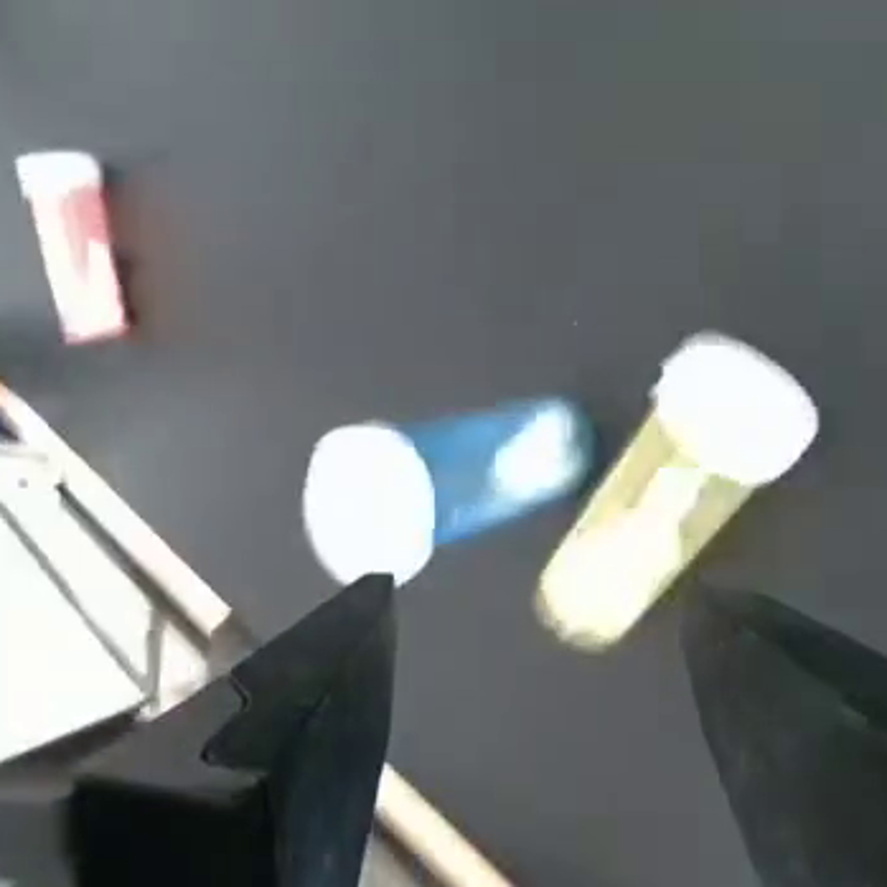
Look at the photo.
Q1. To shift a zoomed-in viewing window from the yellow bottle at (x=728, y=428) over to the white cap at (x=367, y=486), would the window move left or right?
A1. left

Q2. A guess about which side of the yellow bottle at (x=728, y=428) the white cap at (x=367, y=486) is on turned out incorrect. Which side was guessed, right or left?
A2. right

